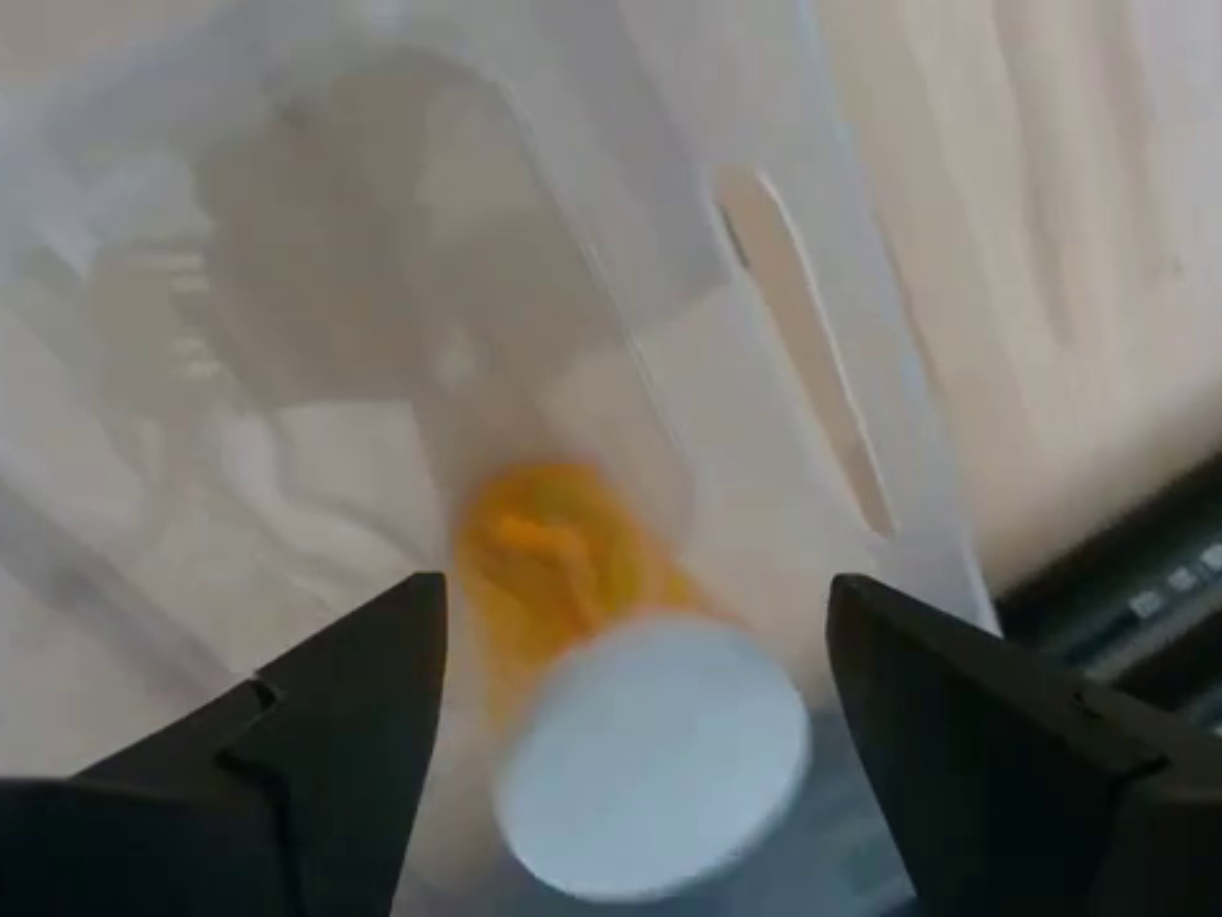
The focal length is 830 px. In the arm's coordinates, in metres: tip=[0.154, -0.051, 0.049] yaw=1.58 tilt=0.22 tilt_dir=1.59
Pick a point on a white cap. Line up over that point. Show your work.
White cap: at (658, 755)
Going straight down, the gripper lands at: (650, 605)
Offset right in the image ≈ 0.000 m
Offset up in the image ≈ -0.020 m
Image right, in the arm's axes = (cos(yaw), sin(yaw)) = (cos(1.58), sin(1.58)) = (-0.009, 1.000)
Image up, in the arm's axes = (-sin(yaw), cos(yaw)) = (-1.000, -0.009)
Move = offset right × image right + offset up × image up = 0.000 × (-0.009, 1.000) + (-0.020) × (-1.000, -0.009) = (0.020, 0.000) m
New position = tip + move = (0.154, -0.051) + (0.020, 0.000) = (0.174, -0.051) m
Distance to move = √(0.020² + 0.000²) = 0.02000 m
Already lined up (within 0.02 m)? 0.02000 ≥ 0.02, so no
